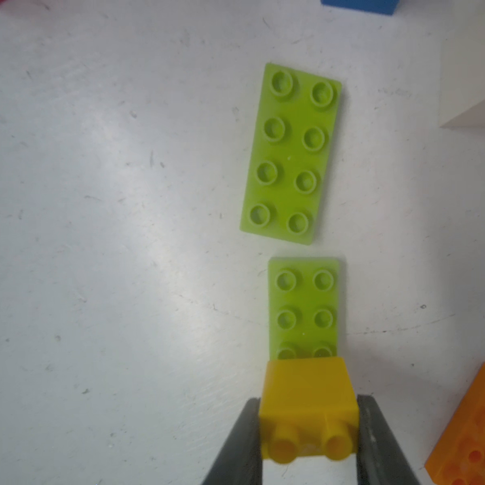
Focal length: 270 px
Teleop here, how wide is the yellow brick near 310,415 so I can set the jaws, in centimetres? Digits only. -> 3.0
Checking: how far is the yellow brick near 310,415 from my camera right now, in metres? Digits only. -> 0.084
